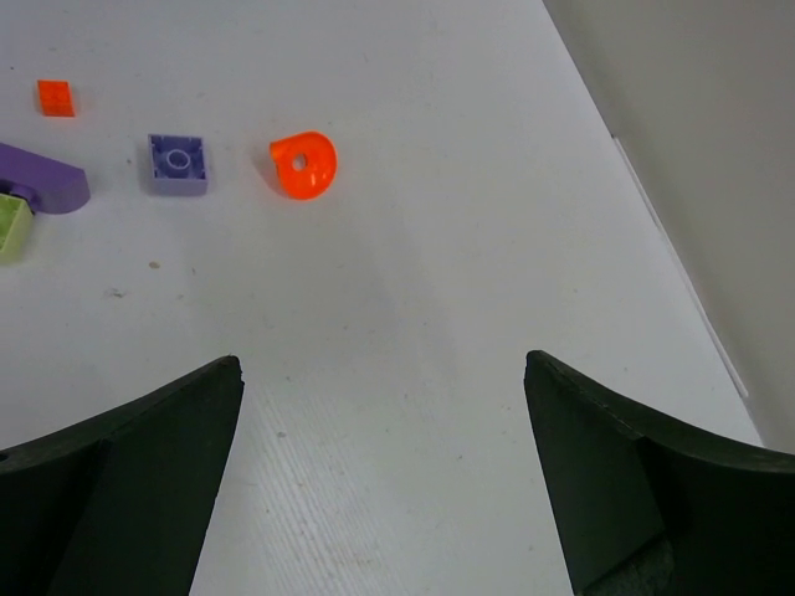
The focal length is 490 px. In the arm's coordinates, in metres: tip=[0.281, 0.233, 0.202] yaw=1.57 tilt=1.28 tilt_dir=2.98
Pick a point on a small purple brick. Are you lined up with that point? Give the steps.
Small purple brick: at (54, 186)
Where the gripper would land if lowered straight down: (260, 427)
Error right in the image: about -0.125 m
Error up in the image: about 0.115 m
Image right, in the arm's axes = (cos(yaw), sin(yaw)) = (cos(1.57), sin(1.57)) = (0.001, 1.000)
Image up, in the arm's axes = (-sin(yaw), cos(yaw)) = (-1.000, 0.001)
Move = error right * image right + error up * image up = -0.125 * (0.001, 1.000) + 0.115 * (-1.000, 0.001) = (-0.115, -0.125) m
New position = tip + move = (0.281, 0.233) + (-0.115, -0.125) = (0.166, 0.108) m
Length of the move = sqrt((-0.115)^2 + (-0.125)^2) = 0.170 m
Lined up (within 0.02 m)? 0.170 >= 0.02, so no
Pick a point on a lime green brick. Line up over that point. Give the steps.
Lime green brick: at (15, 211)
Where the gripper would land if lowered straight down: (260, 427)
Error right in the image: about -0.141 m
Error up in the image: about 0.101 m
Image right, in the arm's axes = (cos(yaw), sin(yaw)) = (cos(1.57), sin(1.57)) = (0.001, 1.000)
Image up, in the arm's axes = (-sin(yaw), cos(yaw)) = (-1.000, 0.001)
Move = error right * image right + error up * image up = -0.141 * (0.001, 1.000) + 0.101 * (-1.000, 0.001) = (-0.101, -0.141) m
New position = tip + move = (0.281, 0.233) + (-0.101, -0.141) = (0.180, 0.092) m
Length of the move = sqrt((-0.101)^2 + (-0.141)^2) = 0.173 m
Already lined up (within 0.02 m)? 0.173 >= 0.02, so no
